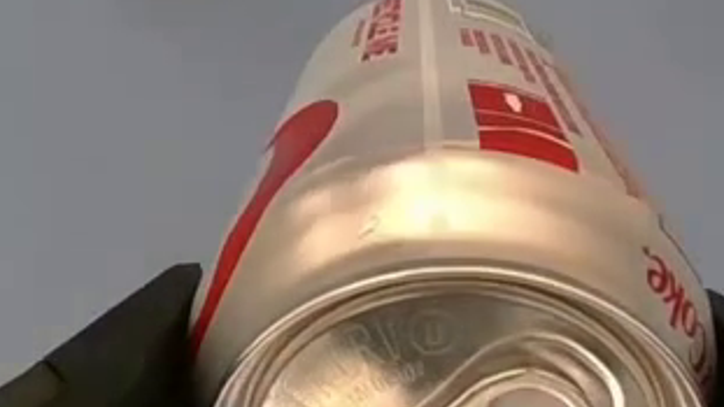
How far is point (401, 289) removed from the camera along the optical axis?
75 mm

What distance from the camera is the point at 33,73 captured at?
292 millimetres

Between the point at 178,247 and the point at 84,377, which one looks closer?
the point at 84,377

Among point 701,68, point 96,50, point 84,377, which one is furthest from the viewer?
point 96,50

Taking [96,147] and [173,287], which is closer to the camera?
[173,287]

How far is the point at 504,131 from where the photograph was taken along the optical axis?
3.47 inches

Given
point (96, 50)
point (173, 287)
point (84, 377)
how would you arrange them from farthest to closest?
1. point (96, 50)
2. point (173, 287)
3. point (84, 377)

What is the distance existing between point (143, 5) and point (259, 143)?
0.067 meters

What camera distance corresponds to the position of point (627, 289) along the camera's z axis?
76 mm

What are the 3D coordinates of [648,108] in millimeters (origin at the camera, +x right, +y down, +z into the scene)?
(96, -32, 249)

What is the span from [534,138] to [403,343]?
0.030 m

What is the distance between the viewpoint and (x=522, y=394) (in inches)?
3.10

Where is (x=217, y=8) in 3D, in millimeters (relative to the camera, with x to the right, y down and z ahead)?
(-52, -71, 273)

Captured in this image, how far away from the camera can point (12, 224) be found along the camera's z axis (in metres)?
0.304

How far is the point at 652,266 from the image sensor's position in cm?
8.1

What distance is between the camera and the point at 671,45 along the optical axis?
24.5cm

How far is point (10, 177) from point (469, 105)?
0.844ft

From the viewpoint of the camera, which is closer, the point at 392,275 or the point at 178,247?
the point at 392,275

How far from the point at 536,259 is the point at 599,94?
193 mm

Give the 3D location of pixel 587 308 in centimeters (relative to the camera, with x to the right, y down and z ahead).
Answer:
(2.2, 1.0, 7.4)

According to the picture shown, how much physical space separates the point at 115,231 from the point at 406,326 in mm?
241

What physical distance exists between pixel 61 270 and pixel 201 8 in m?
0.119

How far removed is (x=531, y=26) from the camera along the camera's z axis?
253 millimetres
